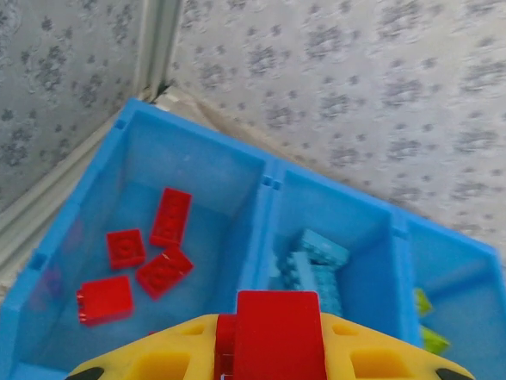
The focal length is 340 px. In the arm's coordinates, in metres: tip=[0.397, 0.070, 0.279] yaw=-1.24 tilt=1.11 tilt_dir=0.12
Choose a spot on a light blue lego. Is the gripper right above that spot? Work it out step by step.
Light blue lego: at (326, 253)
Spot straight below the gripper: (267, 334)
Offset right in the image ≈ 0.171 m
Offset up in the image ≈ 0.168 m
Image right, in the arm's axes = (cos(yaw), sin(yaw)) = (cos(-1.24), sin(-1.24)) = (0.325, -0.946)
Image up, in the arm's axes = (-sin(yaw), cos(yaw)) = (0.946, 0.325)
Move = offset right · image right + offset up · image up = 0.171 · (0.325, -0.946) + 0.168 · (0.946, 0.325) = (0.215, -0.107) m
New position = tip + move = (0.397, 0.070) + (0.215, -0.107) = (0.612, -0.037) m
Distance to move = √(0.215² + (-0.107)²) = 0.240 m
Lined up (within 0.02 m)? 0.240 ≥ 0.02, so no
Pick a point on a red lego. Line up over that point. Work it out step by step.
Red lego: at (105, 301)
Spot straight below the gripper: (267, 334)
Offset right in the image ≈ -0.057 m
Offset up in the image ≈ 0.077 m
Image right, in the arm's axes = (cos(yaw), sin(yaw)) = (cos(-1.24), sin(-1.24)) = (0.325, -0.946)
Image up, in the arm's axes = (-sin(yaw), cos(yaw)) = (0.946, 0.325)
Move = offset right · image right + offset up · image up = -0.057 · (0.325, -0.946) + 0.077 · (0.946, 0.325) = (0.054, 0.079) m
New position = tip + move = (0.397, 0.070) + (0.054, 0.079) = (0.451, 0.149) m
Distance to move = √(0.054² + 0.079²) = 0.096 m
Lined up before moving (within 0.02 m)? 0.096 ≥ 0.02, so no
